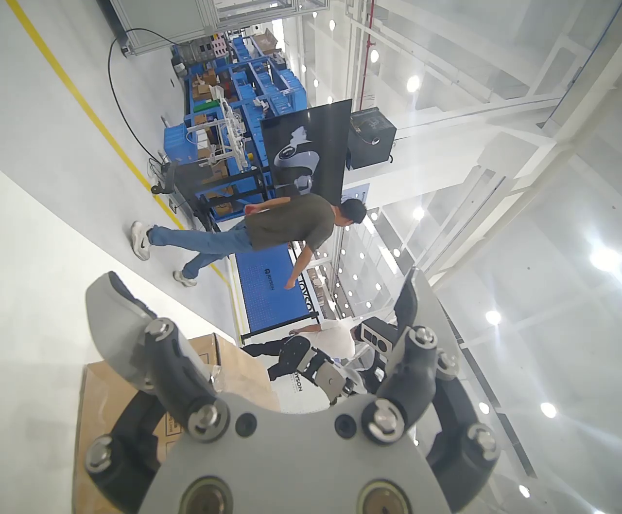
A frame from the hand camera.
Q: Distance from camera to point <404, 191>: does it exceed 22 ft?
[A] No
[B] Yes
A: A
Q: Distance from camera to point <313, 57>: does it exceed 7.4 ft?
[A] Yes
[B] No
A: A
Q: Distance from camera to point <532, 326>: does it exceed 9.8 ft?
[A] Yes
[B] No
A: A
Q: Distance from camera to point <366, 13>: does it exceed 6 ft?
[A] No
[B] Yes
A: B
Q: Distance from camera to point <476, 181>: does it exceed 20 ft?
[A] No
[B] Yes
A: A
